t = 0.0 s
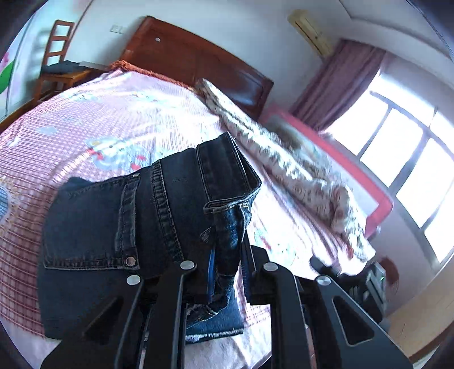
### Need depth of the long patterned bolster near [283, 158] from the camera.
35.6 in

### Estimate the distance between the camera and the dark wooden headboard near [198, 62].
57.3 in

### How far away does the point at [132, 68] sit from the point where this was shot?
37.1 in

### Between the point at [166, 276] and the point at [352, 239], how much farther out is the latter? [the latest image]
24.8 in

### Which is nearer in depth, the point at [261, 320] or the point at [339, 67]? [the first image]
The point at [261, 320]

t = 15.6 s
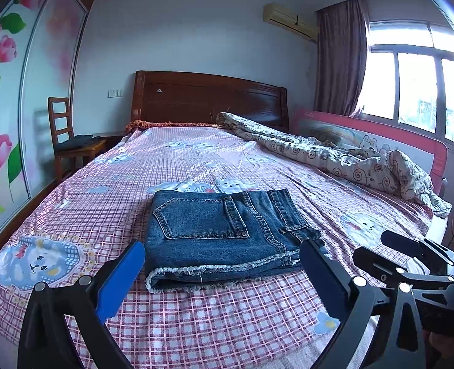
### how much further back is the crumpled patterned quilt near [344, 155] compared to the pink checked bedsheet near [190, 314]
25.1 in

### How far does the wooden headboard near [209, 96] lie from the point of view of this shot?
71.9 in

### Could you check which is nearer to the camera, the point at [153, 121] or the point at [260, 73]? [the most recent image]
The point at [153, 121]

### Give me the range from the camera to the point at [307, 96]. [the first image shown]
84.5 in

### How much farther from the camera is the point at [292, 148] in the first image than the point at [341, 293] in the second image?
62.1 in

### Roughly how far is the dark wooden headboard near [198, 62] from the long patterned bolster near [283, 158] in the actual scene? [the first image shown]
56.3 in

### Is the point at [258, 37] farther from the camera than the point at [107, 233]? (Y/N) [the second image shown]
Y

